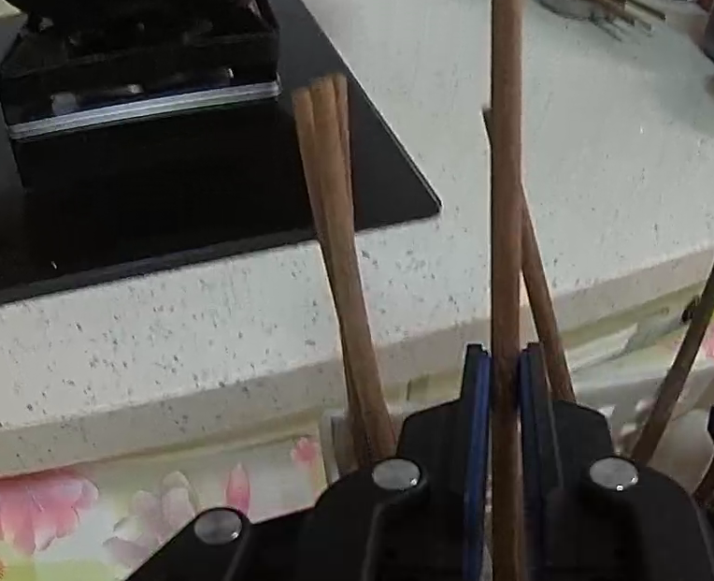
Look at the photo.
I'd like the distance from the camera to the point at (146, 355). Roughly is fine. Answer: 0.25 m
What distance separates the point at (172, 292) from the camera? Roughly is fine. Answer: 0.27 m
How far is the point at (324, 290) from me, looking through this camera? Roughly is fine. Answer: 0.28 m
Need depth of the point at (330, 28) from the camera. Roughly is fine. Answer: 0.51 m
